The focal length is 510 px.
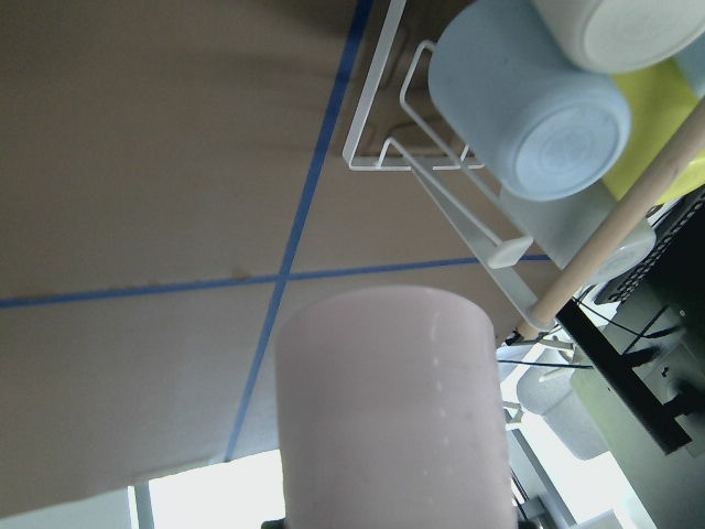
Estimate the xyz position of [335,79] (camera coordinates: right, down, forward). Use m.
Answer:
(-0.012, -0.119, 0.332)

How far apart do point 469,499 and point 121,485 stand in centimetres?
67.4

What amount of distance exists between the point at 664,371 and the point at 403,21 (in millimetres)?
648

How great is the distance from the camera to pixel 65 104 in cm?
27.9

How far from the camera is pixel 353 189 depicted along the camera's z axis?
41.2 cm

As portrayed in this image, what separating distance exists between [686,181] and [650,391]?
51.3 cm

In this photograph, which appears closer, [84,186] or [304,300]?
[84,186]

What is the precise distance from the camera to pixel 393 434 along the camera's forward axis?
110mm

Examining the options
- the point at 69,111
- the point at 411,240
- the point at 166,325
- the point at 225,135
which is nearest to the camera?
the point at 69,111

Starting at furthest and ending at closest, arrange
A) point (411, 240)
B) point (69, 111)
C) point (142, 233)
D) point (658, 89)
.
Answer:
point (411, 240)
point (142, 233)
point (69, 111)
point (658, 89)

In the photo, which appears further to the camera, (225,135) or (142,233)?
(142,233)

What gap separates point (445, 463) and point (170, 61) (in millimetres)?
263

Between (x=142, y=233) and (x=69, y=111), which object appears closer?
(x=69, y=111)

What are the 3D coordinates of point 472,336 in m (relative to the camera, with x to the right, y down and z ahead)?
(0.030, 0.019, 0.128)

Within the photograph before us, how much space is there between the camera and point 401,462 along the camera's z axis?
109 mm

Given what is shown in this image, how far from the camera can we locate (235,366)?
0.54 m

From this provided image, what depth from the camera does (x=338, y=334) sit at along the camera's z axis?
120 mm

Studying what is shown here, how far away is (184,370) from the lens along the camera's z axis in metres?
0.51

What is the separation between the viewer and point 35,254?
0.34 meters

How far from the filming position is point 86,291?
0.39 m

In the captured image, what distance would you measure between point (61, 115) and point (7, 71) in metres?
0.03

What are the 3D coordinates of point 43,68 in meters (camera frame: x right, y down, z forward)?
(-0.160, -0.100, 0.262)

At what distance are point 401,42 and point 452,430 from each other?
0.921 feet
